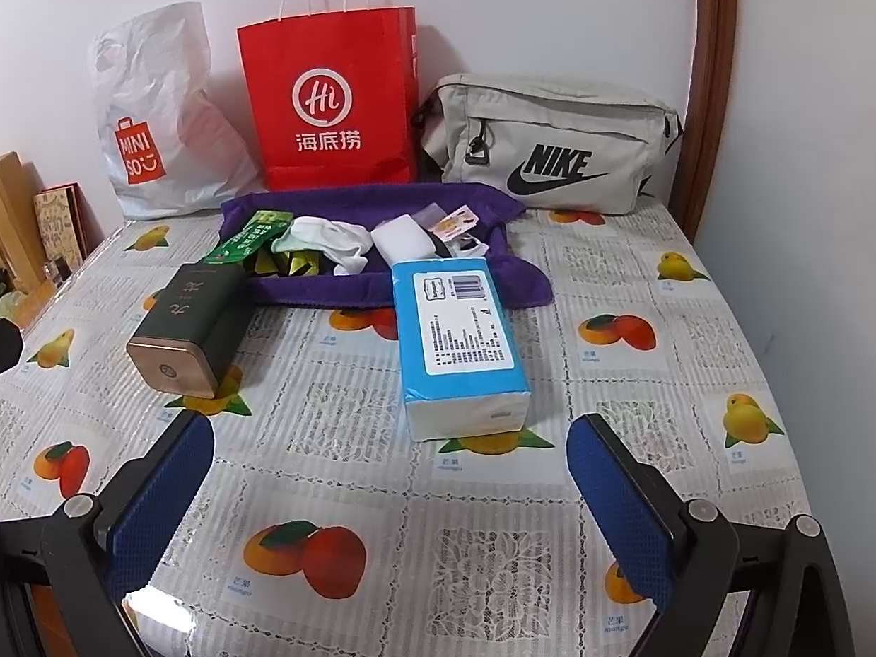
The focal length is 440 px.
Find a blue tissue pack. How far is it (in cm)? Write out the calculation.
Location: (457, 339)
Endpoints: (399, 351), (513, 339)
Span in the image = sqrt((513 - 399)**2 + (351 - 339)**2) = 115 px
True span ~ 8.8 cm
Distance from the camera = focal length * true span / span in the image = 440 * 8.8 / 115 = 33.7 cm
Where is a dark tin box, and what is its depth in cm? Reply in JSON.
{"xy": [191, 328], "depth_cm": 34.2}
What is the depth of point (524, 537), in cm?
25.1
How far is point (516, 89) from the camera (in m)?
0.52
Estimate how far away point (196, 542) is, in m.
0.25
